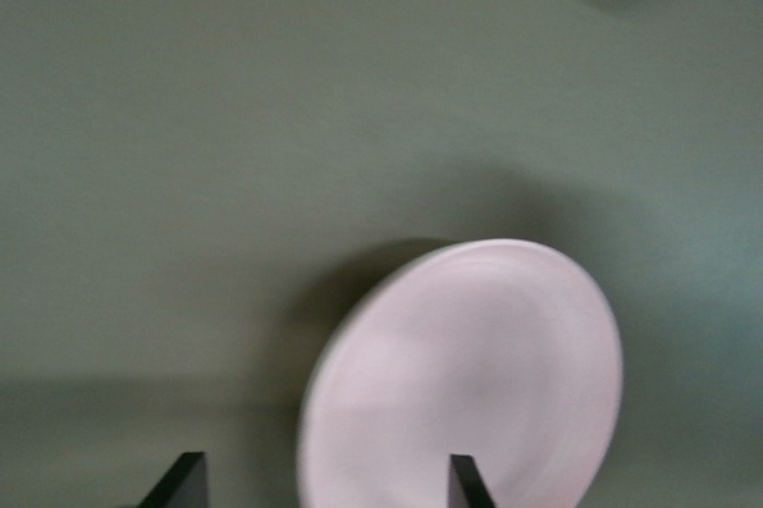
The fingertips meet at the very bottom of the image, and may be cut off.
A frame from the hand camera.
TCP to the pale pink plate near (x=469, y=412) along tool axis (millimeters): 98
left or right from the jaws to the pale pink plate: right
